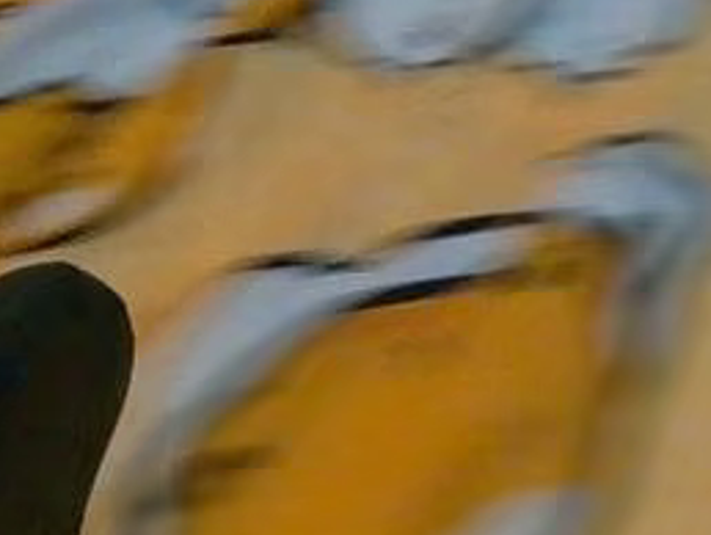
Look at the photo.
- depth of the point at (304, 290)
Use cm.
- 35.2 centimetres
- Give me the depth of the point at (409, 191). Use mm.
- 380 millimetres
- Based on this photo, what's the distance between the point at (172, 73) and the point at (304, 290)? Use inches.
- 5.9 inches
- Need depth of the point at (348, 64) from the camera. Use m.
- 0.447 metres
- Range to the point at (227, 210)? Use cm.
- 39.1 centimetres
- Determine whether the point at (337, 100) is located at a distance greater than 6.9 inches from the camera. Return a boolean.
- True
